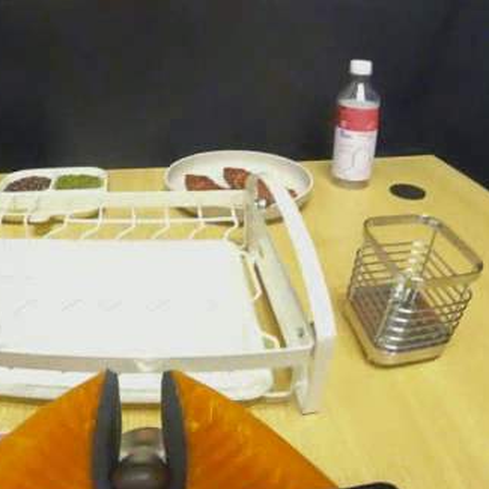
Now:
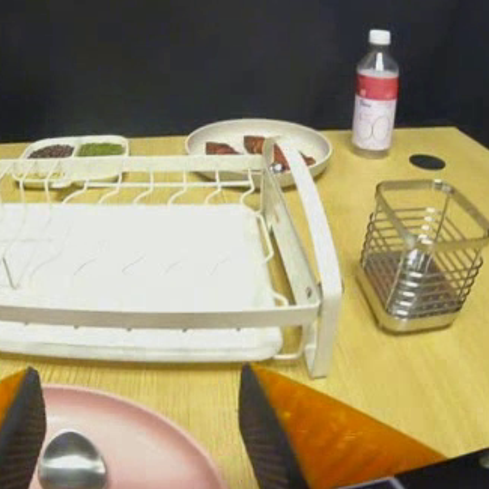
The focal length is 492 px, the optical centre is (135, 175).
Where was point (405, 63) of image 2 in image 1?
[386, 93]
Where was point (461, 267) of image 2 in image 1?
[450, 301]
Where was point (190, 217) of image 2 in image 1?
[173, 253]
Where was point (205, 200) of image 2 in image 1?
[188, 236]
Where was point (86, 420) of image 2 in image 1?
hidden
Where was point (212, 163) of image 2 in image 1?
[195, 199]
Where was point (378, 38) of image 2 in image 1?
[359, 68]
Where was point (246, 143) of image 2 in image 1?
[226, 176]
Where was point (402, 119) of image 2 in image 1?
[382, 149]
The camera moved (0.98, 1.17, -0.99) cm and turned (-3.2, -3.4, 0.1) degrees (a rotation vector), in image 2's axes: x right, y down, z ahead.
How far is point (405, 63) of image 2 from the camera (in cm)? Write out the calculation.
Match in image 1: (386, 93)
Lens distortion: too large to triangulate
Depth by eye ≈ 74.4 cm
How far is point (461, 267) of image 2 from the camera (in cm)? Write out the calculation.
Match in image 1: (450, 301)
Lens distortion: too large to triangulate
Depth by eye ≈ 27.7 cm
